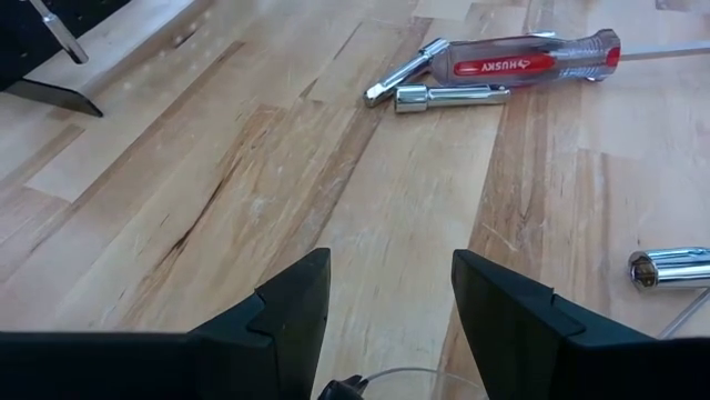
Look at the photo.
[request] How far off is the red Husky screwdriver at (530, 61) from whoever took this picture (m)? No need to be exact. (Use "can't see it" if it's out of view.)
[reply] 0.21 m.
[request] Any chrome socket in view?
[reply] Yep.
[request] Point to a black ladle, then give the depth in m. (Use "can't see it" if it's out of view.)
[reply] can't see it
